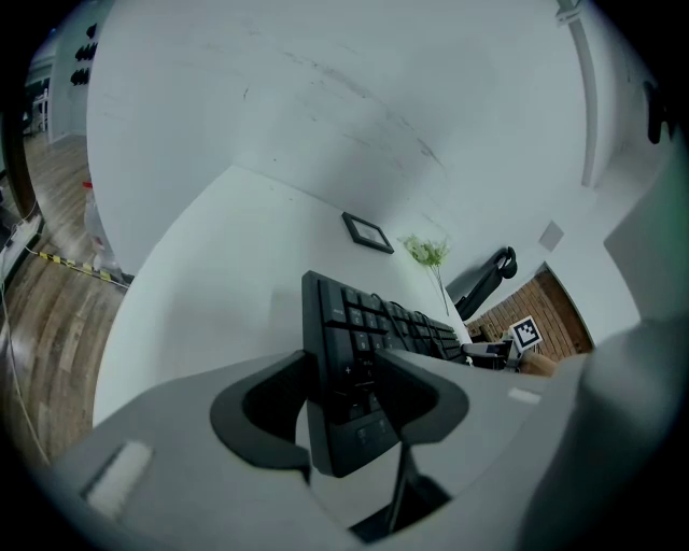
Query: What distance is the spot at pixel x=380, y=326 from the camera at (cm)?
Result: 13.3 cm.
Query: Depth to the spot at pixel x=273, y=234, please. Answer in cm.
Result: 25.8 cm.
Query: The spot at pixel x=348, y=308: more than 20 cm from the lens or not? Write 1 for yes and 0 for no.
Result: 0
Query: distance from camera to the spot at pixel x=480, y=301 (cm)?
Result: 95.3 cm.
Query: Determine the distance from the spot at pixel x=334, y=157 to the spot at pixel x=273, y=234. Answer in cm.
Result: 25.9 cm.
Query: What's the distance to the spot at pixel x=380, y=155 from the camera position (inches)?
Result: 14.3 in.
